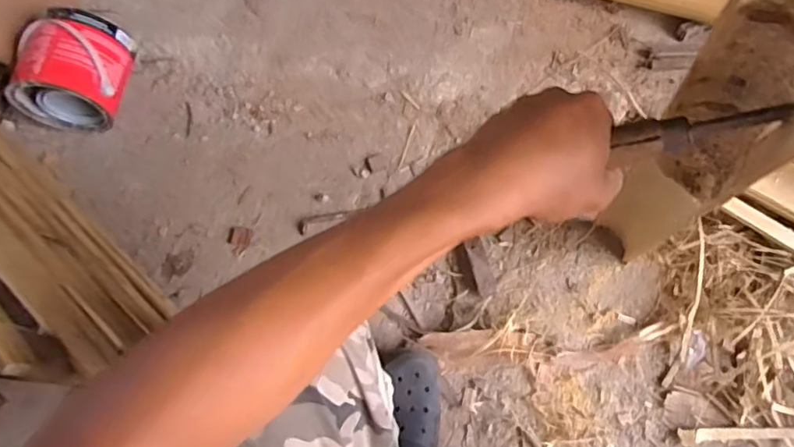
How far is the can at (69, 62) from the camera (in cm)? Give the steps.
Edges: (89, 12), (50, 128)
Real span ≈ 21.5 cm
Span in pixels = sqrt((89 - 50)^2 + (128 - 12)^2) = 122 px
Focal length ≈ 560 px
Distance = focal length * real span / span in pixels = 560 * 21.5 / 122 = 98.7 cm
